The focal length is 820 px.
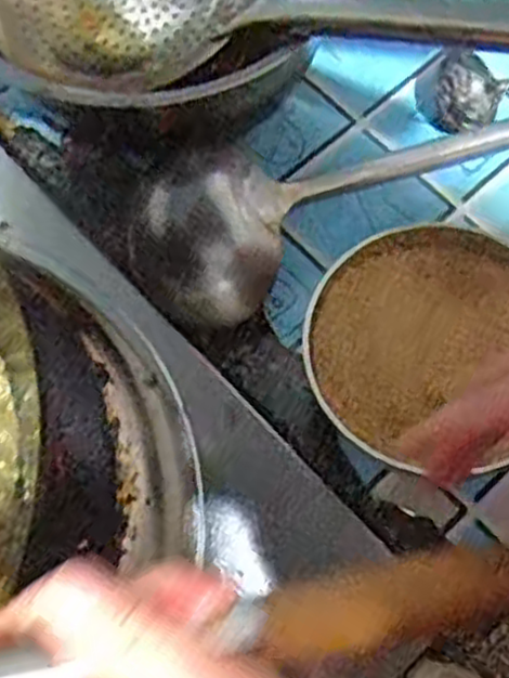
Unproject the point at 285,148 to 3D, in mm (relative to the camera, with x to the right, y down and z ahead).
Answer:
(23, -136, 594)

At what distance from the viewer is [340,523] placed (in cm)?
48.1

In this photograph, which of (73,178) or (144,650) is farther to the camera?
(73,178)

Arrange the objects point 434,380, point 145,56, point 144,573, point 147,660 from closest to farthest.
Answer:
point 147,660, point 144,573, point 434,380, point 145,56

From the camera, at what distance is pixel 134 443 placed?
0.48 meters

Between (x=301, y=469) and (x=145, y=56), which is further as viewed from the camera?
(x=145, y=56)

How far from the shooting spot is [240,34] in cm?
52.7

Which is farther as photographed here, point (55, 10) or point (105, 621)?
point (55, 10)

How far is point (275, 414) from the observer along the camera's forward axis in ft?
1.69

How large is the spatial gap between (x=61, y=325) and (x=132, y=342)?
0.184 feet

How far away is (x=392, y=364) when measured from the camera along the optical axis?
439 millimetres

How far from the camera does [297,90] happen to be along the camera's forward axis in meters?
0.60

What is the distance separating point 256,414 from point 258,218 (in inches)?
4.79

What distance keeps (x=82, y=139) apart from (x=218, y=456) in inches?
9.86

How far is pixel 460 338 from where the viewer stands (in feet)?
1.49

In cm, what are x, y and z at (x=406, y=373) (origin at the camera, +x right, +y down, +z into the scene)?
(8.3, 1.9, 43.5)

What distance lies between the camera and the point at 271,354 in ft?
1.74

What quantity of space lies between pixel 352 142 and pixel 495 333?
0.21 meters

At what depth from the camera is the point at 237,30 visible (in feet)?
1.73

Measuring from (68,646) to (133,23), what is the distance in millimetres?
491

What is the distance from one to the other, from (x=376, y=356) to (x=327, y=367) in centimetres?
2.9

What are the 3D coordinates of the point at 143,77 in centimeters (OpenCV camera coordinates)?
(-7.3, -17.4, 56.6)

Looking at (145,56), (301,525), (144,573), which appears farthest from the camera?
(145,56)
